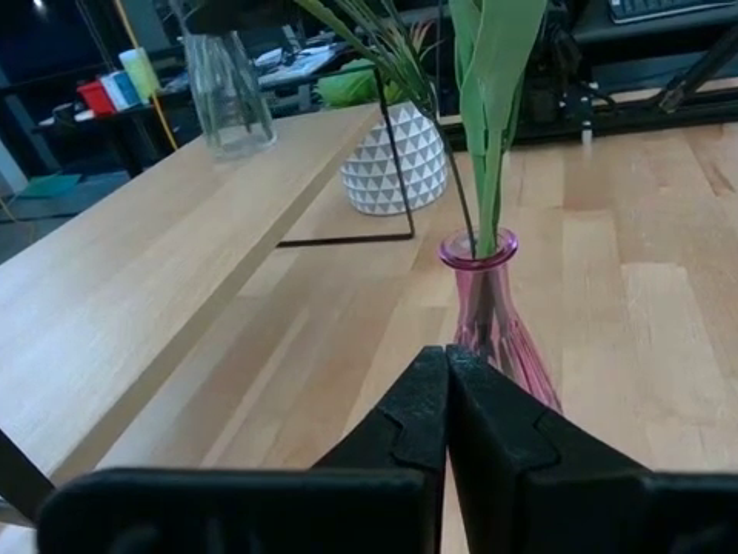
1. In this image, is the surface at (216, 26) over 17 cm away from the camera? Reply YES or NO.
YES
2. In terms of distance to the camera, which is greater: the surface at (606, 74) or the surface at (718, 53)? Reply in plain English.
Looking at the surface at (606, 74) and the surface at (718, 53), the one further back is the surface at (606, 74).
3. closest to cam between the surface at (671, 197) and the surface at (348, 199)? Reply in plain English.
Between the surface at (348, 199) and the surface at (671, 197), the nearer to the camera turns out to be the surface at (671, 197).
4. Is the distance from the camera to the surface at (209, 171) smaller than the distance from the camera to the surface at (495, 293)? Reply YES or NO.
NO
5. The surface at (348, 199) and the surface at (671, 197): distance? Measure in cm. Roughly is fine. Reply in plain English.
The distance from the surface at (348, 199) to the surface at (671, 197) is 39 cm.
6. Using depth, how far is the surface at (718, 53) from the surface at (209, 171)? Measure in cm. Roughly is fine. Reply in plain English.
The 3D distance between the surface at (718, 53) and the surface at (209, 171) comes to 59 cm.
